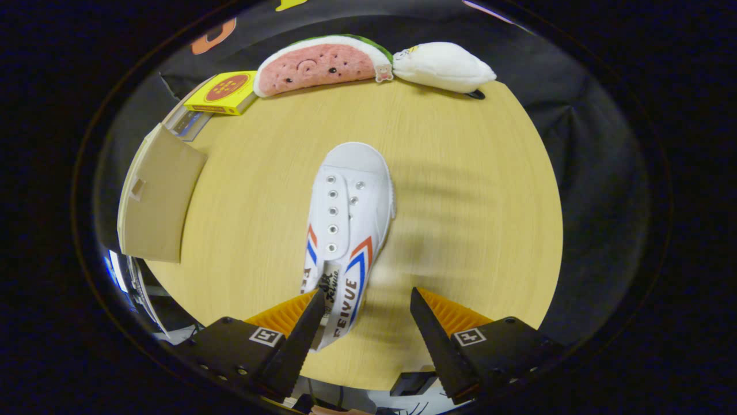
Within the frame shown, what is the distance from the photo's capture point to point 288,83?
246 mm

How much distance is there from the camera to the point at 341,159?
0.18m

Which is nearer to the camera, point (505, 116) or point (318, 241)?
point (318, 241)

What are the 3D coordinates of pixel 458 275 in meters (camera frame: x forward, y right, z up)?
(0.181, 0.094, -0.081)

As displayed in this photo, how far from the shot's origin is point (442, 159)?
22.8 centimetres

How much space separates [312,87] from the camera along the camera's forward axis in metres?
0.30

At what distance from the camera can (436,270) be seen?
0.605ft

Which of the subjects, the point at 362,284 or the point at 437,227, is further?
the point at 437,227

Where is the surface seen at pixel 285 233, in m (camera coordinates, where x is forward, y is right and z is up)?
(0.209, -0.109, -0.031)

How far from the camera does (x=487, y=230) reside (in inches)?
7.68

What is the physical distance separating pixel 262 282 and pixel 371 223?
0.17m

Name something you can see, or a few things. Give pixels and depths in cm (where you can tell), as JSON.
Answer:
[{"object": "beige cardboard storage box", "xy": [159, 196]}, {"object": "watermelon-slice plush", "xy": [323, 64]}, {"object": "round wooden table", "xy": [461, 202], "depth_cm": 20.8}, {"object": "yellow box", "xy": [224, 92]}, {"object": "white plush", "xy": [443, 66]}, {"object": "white canvas shoe", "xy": [348, 230], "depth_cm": 16.1}]

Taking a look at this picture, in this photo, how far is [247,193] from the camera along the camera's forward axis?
0.23 meters

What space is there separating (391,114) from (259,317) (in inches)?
12.82

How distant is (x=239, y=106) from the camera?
0.860 ft

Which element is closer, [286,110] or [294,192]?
[294,192]

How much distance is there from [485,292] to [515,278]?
2.08 inches

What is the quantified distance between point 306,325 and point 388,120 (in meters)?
0.30
